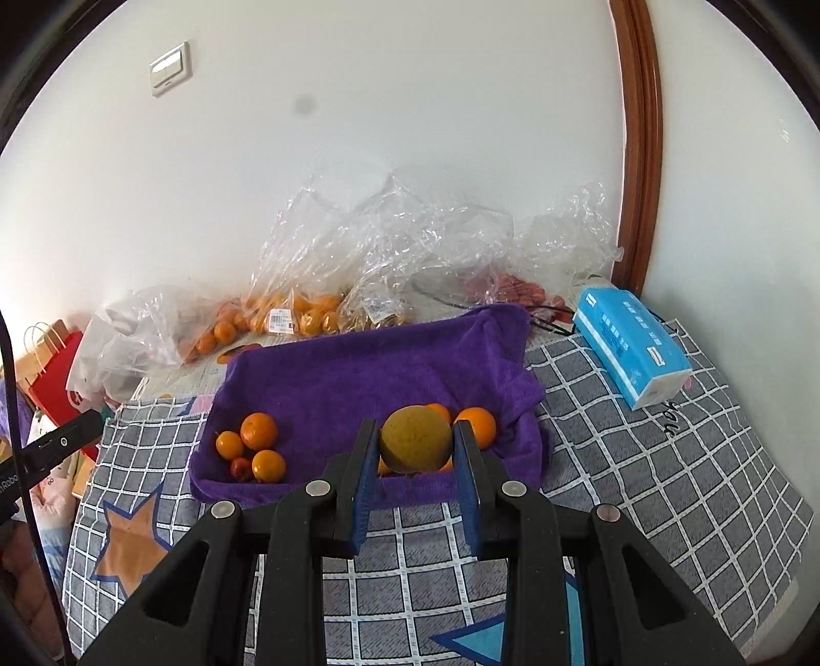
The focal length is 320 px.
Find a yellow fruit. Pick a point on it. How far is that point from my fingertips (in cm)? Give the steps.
Where the fingertips would meet: at (419, 436), depth ≈ 12.9 cm
Yellow fruit: at (416, 438), depth ≈ 10.6 cm
Ahead = object depth − fingertip depth = 10.6 − 12.9 = -2.3 cm
Right of the fingertips ≈ -0.1 cm
Down from the fingertips ≈ -0.6 cm
Total distance = √(ahead² + right² + down²) = √((-2.3)² + (-0.1)² + (-0.6)²) = 2.4 cm
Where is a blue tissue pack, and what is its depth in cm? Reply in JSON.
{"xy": [641, 357], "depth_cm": 26.3}
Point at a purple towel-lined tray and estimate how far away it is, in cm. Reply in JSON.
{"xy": [320, 387], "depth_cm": 36.6}
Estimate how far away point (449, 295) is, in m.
0.417
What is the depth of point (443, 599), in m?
0.181
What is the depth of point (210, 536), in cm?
5.3
